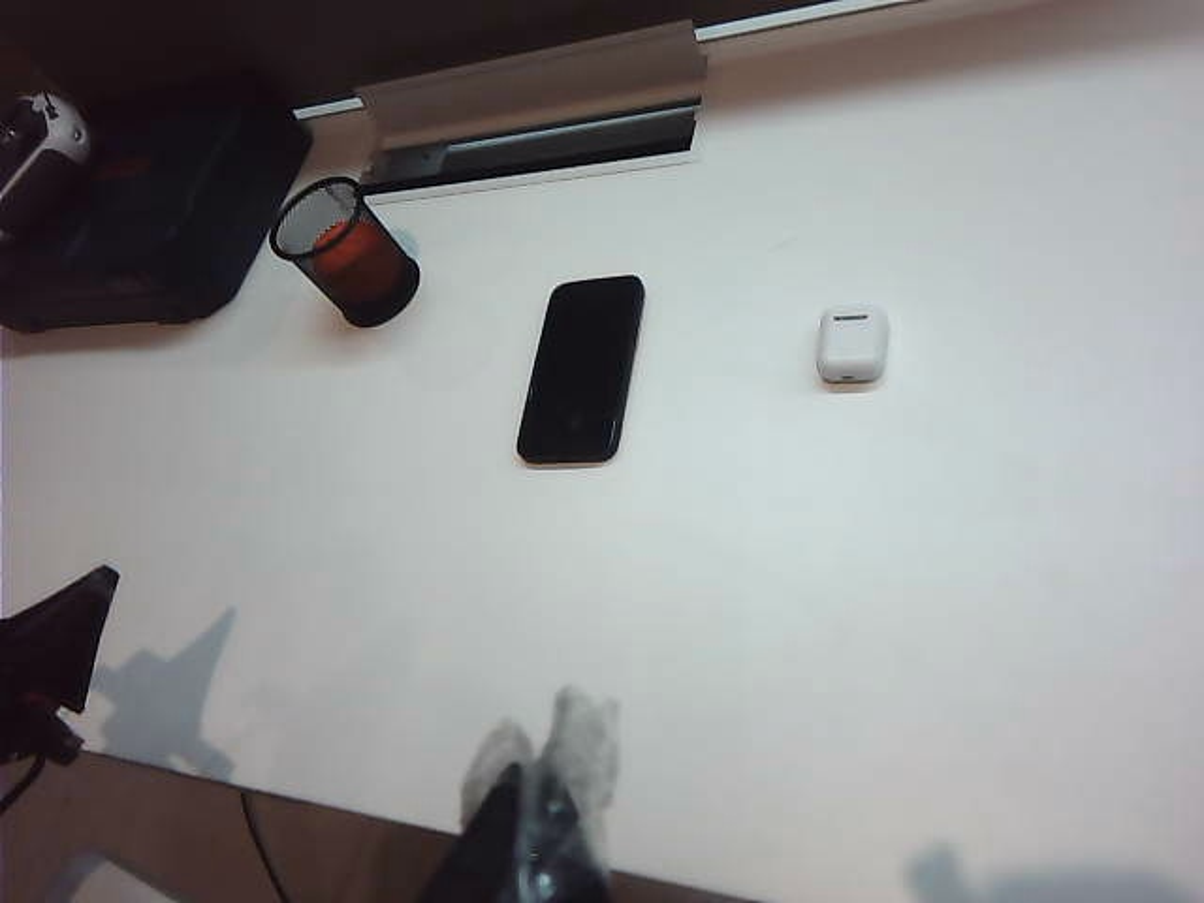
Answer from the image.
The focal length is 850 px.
Prompt: distance the desktop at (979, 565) and the phone at (582, 367)
Response: approximately 312 mm

Prompt: Determine whether the wireless headphone case is narrower than 99 mm.
Response: yes

